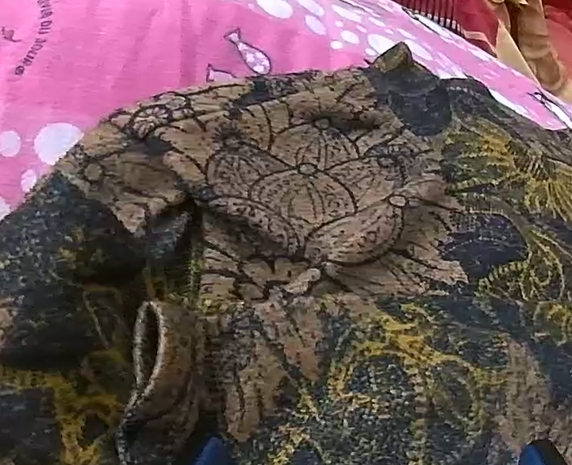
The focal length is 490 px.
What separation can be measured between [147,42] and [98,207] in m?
0.093

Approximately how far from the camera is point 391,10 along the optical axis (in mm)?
337

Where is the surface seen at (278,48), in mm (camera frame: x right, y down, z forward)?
(-6, -79, 198)

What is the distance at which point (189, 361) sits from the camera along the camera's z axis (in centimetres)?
10.6

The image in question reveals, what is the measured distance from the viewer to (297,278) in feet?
0.469

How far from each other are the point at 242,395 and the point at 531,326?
0.318 feet

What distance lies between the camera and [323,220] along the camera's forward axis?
15.6 centimetres

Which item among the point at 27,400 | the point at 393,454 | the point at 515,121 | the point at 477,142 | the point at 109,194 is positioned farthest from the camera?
the point at 515,121

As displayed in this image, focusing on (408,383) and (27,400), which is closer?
(27,400)

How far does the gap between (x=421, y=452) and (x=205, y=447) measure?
0.178 feet

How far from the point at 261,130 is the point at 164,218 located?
1.92 inches

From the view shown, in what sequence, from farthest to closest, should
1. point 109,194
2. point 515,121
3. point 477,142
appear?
point 515,121 > point 477,142 > point 109,194

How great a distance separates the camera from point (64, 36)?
161 millimetres

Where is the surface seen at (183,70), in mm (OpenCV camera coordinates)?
(-39, -61, 173)

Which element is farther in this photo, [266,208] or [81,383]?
[266,208]

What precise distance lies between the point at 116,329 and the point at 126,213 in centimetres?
4.1

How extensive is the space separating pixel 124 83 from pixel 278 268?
8.8 centimetres

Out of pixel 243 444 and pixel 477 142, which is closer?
pixel 243 444

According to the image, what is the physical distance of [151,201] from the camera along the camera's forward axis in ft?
0.469

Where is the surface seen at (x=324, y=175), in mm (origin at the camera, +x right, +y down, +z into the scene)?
(13, -20, 168)

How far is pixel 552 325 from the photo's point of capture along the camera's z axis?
0.148 m

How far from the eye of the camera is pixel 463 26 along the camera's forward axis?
63.8cm

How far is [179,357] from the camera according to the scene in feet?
0.338
